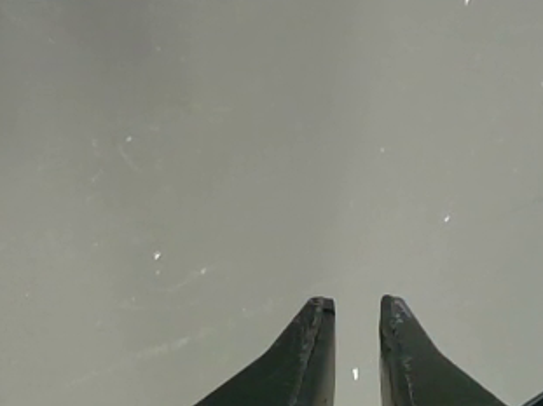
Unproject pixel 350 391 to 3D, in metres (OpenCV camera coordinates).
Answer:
(0.040, 0.096, 0.342)

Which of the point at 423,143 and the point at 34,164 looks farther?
the point at 423,143

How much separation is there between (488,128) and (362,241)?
0.081 metres

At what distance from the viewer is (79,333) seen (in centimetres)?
23.8

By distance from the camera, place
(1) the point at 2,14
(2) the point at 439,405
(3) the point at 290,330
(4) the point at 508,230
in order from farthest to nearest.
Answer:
(4) the point at 508,230 → (1) the point at 2,14 → (3) the point at 290,330 → (2) the point at 439,405

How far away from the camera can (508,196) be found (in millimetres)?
344

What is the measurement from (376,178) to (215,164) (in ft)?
0.256

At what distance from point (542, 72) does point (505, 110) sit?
27 millimetres

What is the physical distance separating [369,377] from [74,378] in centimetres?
15.8

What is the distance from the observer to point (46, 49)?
0.193 m

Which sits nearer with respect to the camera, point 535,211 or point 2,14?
point 2,14

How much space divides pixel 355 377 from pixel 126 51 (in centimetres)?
20.6

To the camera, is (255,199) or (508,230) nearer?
(255,199)

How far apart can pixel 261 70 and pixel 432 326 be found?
192 millimetres

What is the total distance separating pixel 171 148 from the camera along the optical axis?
22.6 centimetres

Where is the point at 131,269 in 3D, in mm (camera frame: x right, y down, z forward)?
(-47, 23, 238)

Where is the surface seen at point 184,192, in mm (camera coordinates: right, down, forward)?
(-29, -3, 236)

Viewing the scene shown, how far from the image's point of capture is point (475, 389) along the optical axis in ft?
0.298

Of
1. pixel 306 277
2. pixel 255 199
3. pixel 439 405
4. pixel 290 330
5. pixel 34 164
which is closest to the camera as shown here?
pixel 439 405

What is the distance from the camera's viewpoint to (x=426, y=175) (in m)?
0.301

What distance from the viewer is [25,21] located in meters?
0.187

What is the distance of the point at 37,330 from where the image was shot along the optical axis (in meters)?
0.229

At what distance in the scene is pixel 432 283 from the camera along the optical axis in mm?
340
